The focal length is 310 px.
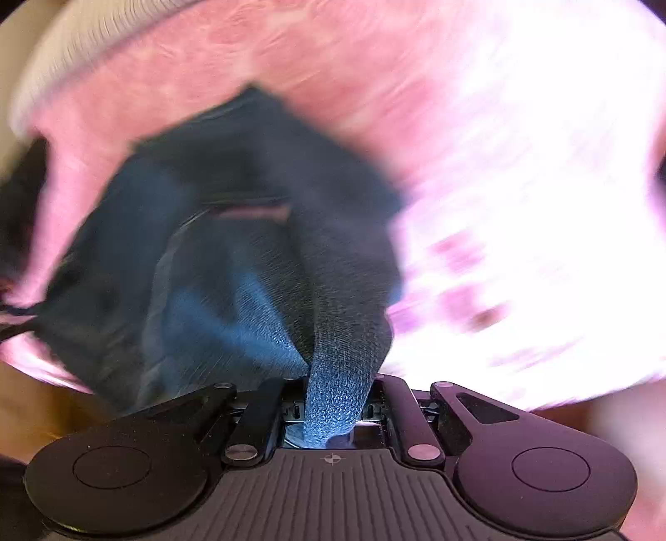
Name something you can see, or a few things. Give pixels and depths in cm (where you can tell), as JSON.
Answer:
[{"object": "bedcover", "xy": [333, 83], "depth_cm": 32.9}, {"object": "jeans", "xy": [233, 258]}]

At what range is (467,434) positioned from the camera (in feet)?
0.212

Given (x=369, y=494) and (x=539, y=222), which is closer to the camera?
(x=369, y=494)

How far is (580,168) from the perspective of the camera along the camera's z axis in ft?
0.909

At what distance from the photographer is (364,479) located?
5.3 cm

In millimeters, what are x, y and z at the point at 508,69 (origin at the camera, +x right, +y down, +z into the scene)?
(231, -296, 297)

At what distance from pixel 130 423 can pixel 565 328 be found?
375mm

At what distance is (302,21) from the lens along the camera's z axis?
13.40 inches

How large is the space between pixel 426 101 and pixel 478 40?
6.45 inches

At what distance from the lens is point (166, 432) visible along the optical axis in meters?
0.061

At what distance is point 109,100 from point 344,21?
1.480ft

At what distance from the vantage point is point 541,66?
290 mm

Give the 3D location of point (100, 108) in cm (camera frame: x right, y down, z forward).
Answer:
(-46.1, -34.9, 39.5)

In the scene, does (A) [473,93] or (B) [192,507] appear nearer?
(B) [192,507]

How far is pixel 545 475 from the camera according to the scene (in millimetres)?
44

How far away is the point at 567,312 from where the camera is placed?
277 millimetres

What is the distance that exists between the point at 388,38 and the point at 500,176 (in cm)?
24.7

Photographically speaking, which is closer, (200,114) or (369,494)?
(369,494)
